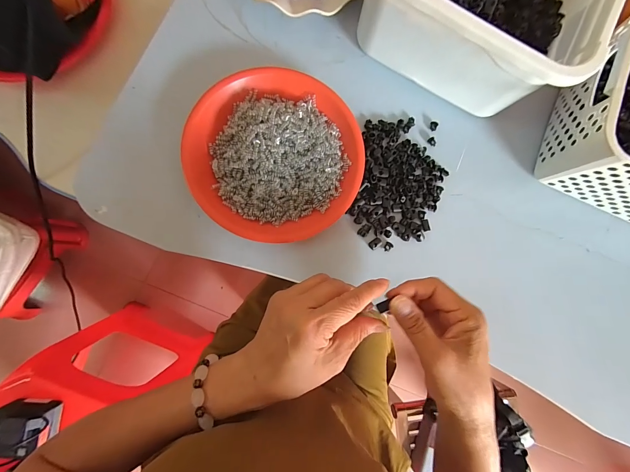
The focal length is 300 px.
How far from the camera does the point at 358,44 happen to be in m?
0.376

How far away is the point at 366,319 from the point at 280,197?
0.158 m

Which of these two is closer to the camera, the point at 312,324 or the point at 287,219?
the point at 312,324

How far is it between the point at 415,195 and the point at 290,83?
0.201m

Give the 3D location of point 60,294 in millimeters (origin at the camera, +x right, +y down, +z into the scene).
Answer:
(-785, 181, 919)

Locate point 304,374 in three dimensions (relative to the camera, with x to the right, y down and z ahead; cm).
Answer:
(-0.8, 10.8, 23.2)

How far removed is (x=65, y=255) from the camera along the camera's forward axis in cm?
90.4

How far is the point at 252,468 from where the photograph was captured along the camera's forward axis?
202 millimetres

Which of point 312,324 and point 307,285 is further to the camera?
point 307,285

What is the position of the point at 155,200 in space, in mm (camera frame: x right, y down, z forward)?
(-182, -41, 341)

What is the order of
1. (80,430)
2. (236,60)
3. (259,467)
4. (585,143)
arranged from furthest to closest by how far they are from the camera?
(236,60), (585,143), (80,430), (259,467)

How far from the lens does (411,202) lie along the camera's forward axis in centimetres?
36.6

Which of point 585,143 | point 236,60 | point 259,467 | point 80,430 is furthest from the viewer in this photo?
point 236,60

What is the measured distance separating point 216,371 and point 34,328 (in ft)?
3.411

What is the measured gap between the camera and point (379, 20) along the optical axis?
318mm

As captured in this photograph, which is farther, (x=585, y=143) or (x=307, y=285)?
(x=585, y=143)

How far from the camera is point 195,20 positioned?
0.353 metres

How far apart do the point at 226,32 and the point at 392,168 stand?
0.259 meters

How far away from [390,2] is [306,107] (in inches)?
5.03

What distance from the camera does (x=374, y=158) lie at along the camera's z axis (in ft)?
1.207

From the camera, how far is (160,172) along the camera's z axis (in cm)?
34.6

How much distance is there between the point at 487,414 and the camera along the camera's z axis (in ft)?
0.790

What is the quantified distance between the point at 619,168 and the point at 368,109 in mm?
266
